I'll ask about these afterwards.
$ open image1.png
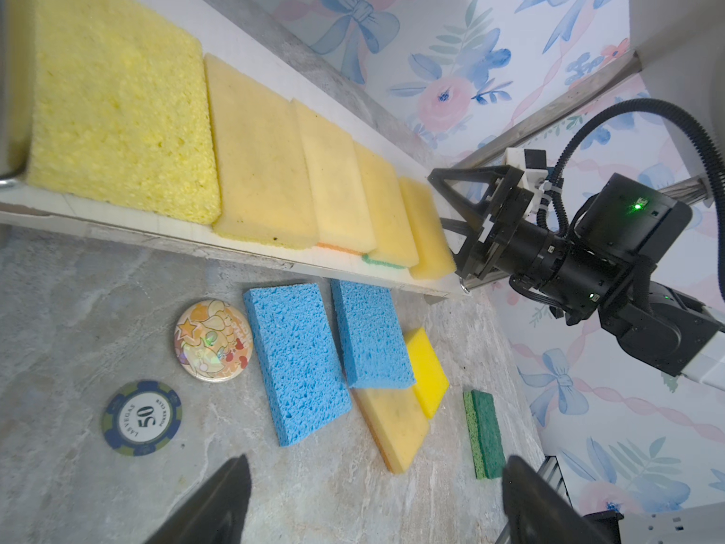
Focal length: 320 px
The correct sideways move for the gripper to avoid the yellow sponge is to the right.
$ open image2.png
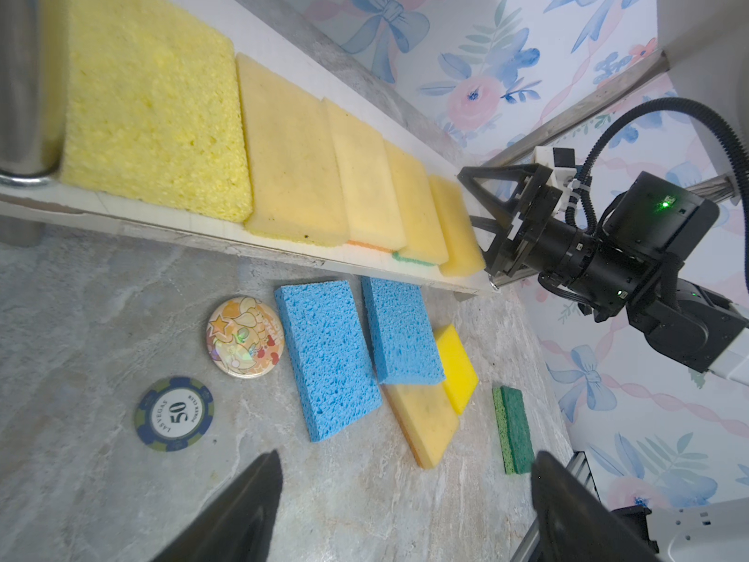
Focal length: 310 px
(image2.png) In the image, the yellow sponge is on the left.
